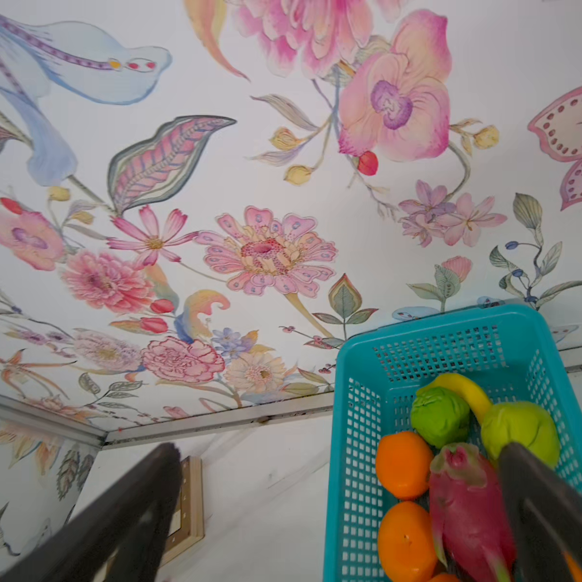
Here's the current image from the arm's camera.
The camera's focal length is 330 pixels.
> To reach the pink-red dragon fruit @ (471, 532), which vertical direction in the picture must the green fruit @ (439, 419) travel?
down
> In this image, should the gripper shift left or right to widen the gap between itself and the yellow-green fruit @ (520, 423)?
left
> How should the gripper move laterally to back off from the pink-red dragon fruit @ (471, 532): to the right or to the left?
left
> Does the teal basket @ (494, 344) have to shift right or left so it's in the horizontal middle of the photo?
left
